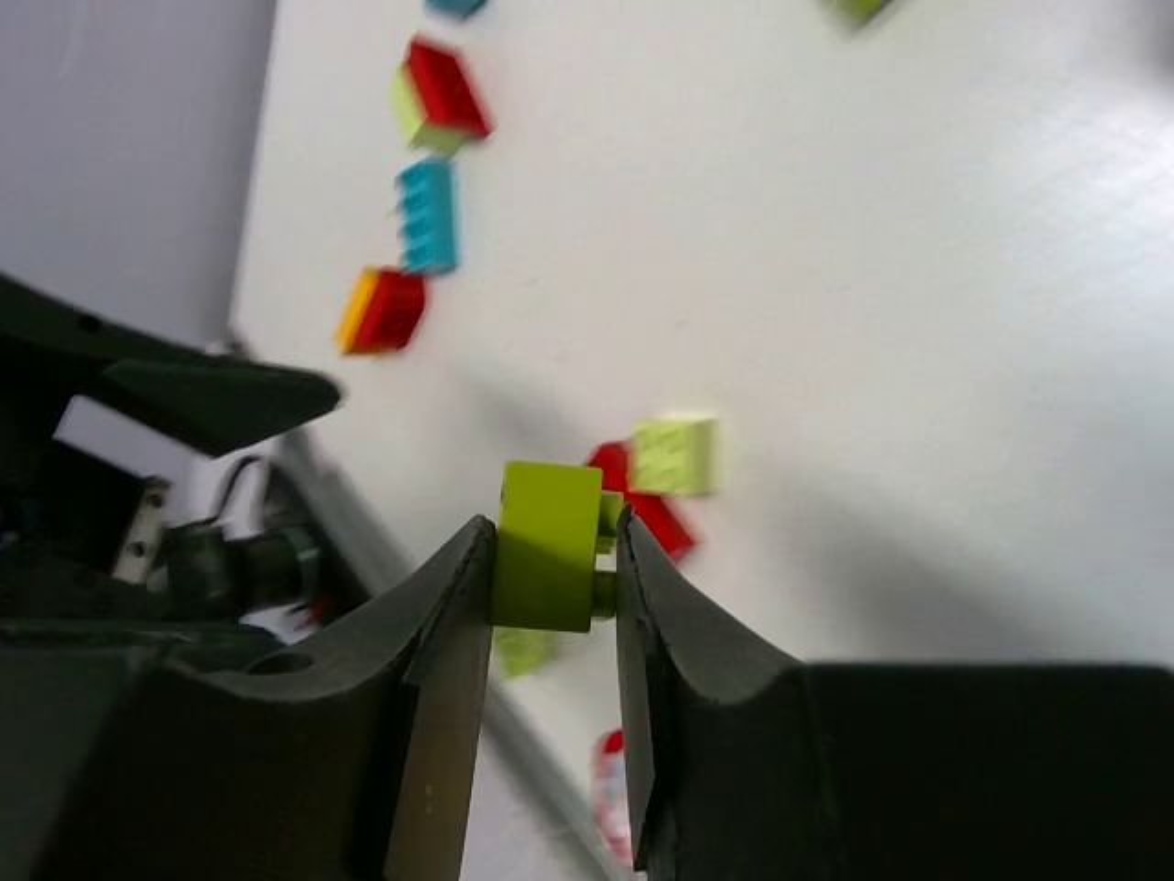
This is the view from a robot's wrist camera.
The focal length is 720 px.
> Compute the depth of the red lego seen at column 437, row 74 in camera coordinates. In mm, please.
404mm
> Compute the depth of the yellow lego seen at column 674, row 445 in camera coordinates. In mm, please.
309mm
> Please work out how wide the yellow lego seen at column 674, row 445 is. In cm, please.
3.6cm
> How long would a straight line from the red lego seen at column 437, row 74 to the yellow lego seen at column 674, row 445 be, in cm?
26.1cm
